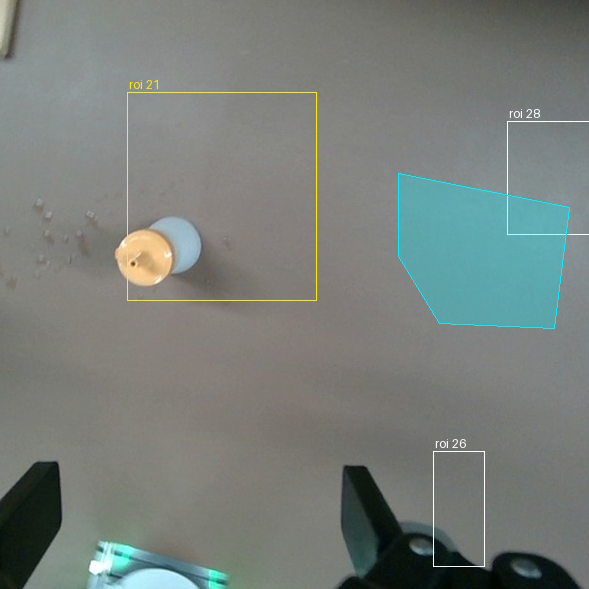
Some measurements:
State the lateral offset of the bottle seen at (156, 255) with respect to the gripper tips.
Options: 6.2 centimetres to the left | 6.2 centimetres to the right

6.2 centimetres to the left

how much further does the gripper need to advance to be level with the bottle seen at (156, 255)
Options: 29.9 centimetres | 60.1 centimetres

29.9 centimetres

